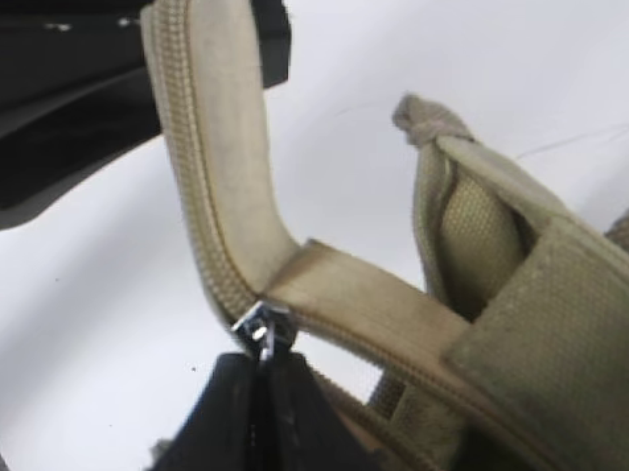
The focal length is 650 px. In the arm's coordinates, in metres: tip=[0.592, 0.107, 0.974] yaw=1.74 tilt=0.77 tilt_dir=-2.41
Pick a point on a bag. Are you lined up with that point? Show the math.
Bag: pixel (526, 413)
Spot straight below the gripper: (463, 406)
Gap right in the image ≈ 0.043 m
Gap up in the image ≈ -0.001 m
Image right, in the arm's axes = (cos(yaw), sin(yaw)) = (cos(1.74), sin(1.74)) = (-0.168, 0.986)
Image up, in the arm's axes = (-sin(yaw), cos(yaw)) = (-0.986, -0.168)
Move = gap right × image right + gap up × image up = 0.043 × (-0.168, 0.986) + (-0.001) × (-0.986, -0.168) = (-0.006, 0.043) m
New position = tip + move = (0.592, 0.107) + (-0.006, 0.043) = (0.586, 0.150) m
Distance to move = √((-0.006)² + 0.043²) = 0.043 m
Lined up (within 0.02 m)? 0.043 ≥ 0.02, so no
